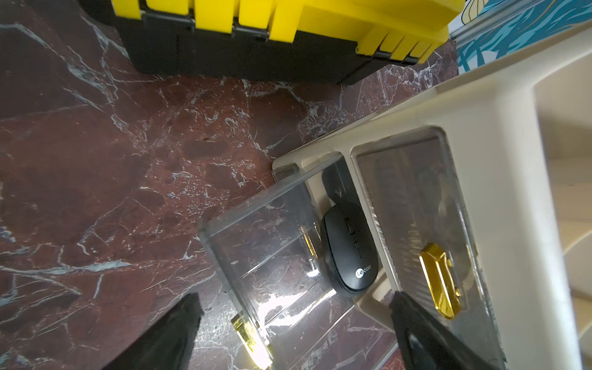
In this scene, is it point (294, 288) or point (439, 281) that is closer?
point (439, 281)

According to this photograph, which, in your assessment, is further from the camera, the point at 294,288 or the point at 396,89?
the point at 396,89

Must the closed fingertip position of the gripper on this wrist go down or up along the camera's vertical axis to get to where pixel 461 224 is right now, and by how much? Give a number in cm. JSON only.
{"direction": "up", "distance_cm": 2.9}

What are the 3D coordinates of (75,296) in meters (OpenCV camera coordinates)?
(-0.213, 0.102, 0.200)

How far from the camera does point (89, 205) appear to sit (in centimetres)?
20.7

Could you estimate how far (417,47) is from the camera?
24.0 centimetres

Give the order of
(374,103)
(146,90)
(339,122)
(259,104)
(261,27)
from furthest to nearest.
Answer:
(374,103) → (339,122) → (259,104) → (146,90) → (261,27)

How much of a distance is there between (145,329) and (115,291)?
0.167ft

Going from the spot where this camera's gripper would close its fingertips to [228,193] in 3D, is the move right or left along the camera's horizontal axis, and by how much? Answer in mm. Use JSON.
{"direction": "left", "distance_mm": 88}

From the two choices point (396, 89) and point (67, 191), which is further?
point (396, 89)

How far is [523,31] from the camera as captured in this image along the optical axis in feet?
1.711

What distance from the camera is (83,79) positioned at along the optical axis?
0.208m

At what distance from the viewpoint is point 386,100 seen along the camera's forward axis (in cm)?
43.7

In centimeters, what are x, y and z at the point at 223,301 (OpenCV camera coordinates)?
(-9.2, 13.9, 26.4)

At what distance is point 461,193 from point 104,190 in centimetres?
30.4

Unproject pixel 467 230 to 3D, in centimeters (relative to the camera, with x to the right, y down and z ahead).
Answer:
(9.7, 2.5, 11.7)

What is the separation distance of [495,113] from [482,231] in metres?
0.058

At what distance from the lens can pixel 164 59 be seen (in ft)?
0.681

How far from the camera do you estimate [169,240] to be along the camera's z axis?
23.9cm

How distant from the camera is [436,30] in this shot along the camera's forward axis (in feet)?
0.767

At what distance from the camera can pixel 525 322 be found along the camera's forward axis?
0.112m

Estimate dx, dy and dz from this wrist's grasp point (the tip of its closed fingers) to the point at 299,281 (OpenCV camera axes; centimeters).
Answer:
(0.5, 8.9, 22.1)

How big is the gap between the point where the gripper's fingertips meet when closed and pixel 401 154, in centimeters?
10.1

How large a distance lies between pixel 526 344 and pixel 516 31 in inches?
29.77

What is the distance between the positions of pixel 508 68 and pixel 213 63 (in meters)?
0.246

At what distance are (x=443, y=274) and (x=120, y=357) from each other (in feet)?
0.540

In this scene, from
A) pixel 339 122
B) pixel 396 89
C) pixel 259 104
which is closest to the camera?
pixel 259 104
